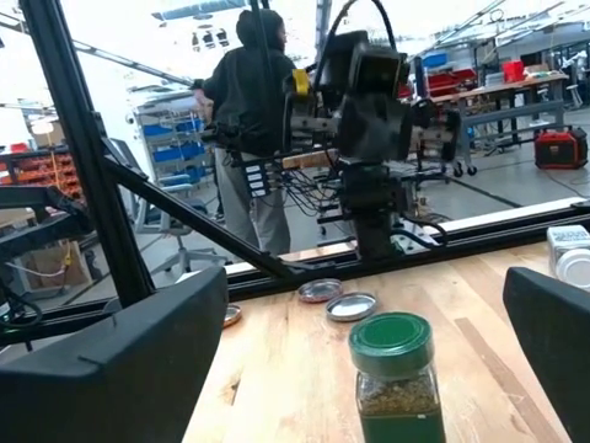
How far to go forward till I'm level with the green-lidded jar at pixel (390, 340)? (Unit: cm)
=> 7.5 cm
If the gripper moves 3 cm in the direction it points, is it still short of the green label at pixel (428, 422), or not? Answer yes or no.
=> yes
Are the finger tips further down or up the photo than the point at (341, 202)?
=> down
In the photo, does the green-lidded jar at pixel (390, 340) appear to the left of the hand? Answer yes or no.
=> no
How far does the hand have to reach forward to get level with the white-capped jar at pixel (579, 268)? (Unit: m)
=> 0.268 m
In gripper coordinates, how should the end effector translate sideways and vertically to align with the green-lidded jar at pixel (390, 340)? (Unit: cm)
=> right 2.1 cm; down 7.4 cm
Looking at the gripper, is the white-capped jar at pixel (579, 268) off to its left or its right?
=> right
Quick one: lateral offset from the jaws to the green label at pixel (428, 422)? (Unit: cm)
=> right 3.9 cm
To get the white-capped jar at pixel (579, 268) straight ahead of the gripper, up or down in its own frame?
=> down
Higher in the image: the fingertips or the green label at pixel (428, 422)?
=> the fingertips
